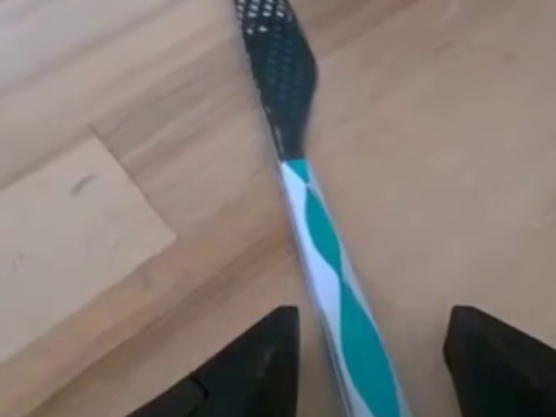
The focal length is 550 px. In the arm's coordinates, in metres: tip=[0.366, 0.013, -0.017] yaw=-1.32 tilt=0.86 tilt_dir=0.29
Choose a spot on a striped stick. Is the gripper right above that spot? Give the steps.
Striped stick: pixel (334, 261)
Going straight down, the gripper lands at: (380, 336)
Offset right in the picture ≈ -0.008 m
Offset up in the picture ≈ 0.008 m
Picture right, in the arm's axes = (cos(yaw), sin(yaw)) = (cos(-1.32), sin(-1.32)) = (0.248, -0.969)
Picture up, in the arm's axes = (-sin(yaw), cos(yaw)) = (0.969, 0.248)
Move = offset right * picture right + offset up * picture up = -0.008 * (0.248, -0.969) + 0.008 * (0.969, 0.248) = (0.006, 0.010) m
Target = tip + move = (0.366, 0.013) + (0.006, 0.010) = (0.372, 0.023) m
Distance to move = sqrt(0.006^2 + 0.010^2) = 0.012 m
Lined up (within 0.02 m)? 0.012 < 0.02, so yes
